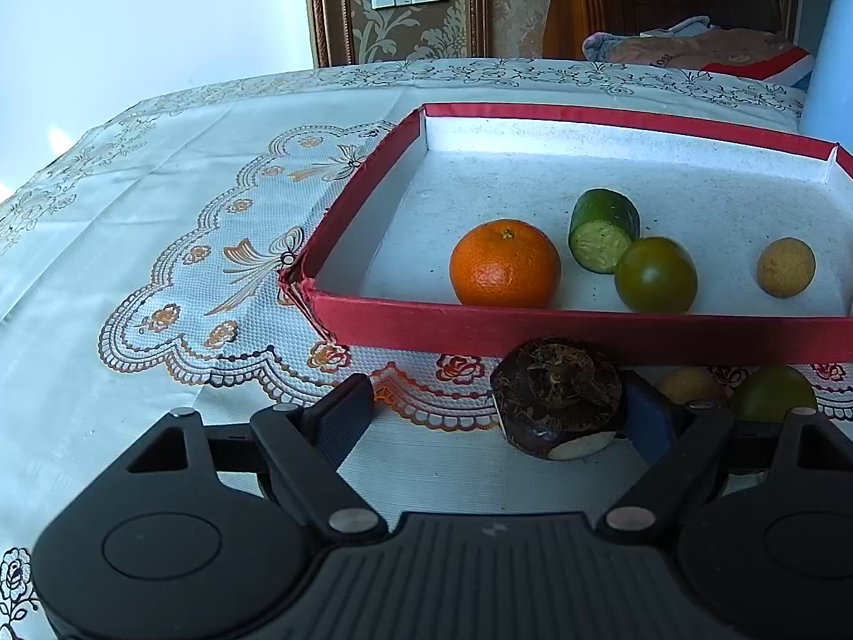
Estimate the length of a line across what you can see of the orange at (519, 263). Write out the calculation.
Physical size ≈ 4.2 cm
Opposite edges: (449, 260), (560, 265)
Size in pixels = √((560 - 449)² + (265 - 260)²) = 111 px
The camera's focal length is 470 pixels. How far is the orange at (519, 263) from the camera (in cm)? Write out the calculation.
Distance from the camera = focal length × physical size / size in pixels = 470 × 4.2 / 111 = 17.8 cm
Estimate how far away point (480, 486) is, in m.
0.134
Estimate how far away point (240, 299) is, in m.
0.200
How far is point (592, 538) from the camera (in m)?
0.055
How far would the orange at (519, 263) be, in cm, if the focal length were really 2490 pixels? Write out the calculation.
Distance from the camera = focal length × physical size / size in pixels = 2490 × 4.2 / 111 = 94.2 cm
